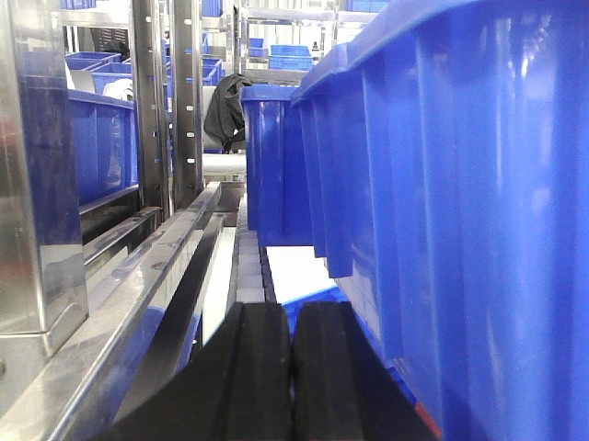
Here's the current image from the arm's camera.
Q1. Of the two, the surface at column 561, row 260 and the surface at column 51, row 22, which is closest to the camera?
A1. surface at column 561, row 260

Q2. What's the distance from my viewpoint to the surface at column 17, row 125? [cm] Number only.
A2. 20.1

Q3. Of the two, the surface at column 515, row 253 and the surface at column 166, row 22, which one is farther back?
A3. surface at column 166, row 22

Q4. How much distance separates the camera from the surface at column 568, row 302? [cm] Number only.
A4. 12.9

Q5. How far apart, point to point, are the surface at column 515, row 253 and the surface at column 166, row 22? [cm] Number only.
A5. 84.1

